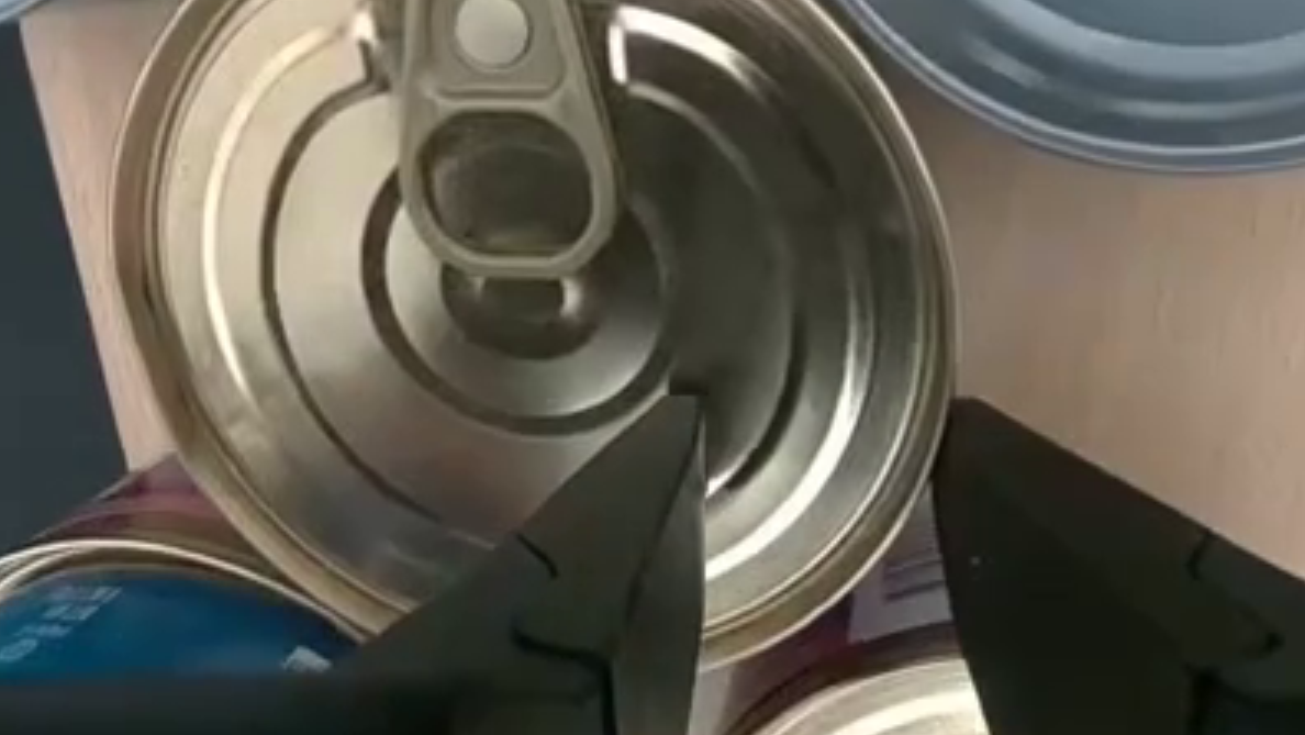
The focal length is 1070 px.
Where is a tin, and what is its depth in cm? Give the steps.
Location: (525, 186)
Edges: (114, 218), (951, 298)
Span in the image = sqrt((951 - 114)^2 + (298 - 218)^2) = 841 px
True span: about 9.3 cm
Distance from the camera = focal length * true span / span in the image = 1070 * 9.3 / 841 = 11.8 cm
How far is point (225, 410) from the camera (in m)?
0.125
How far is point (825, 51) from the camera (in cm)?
10.0
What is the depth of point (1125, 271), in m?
0.136
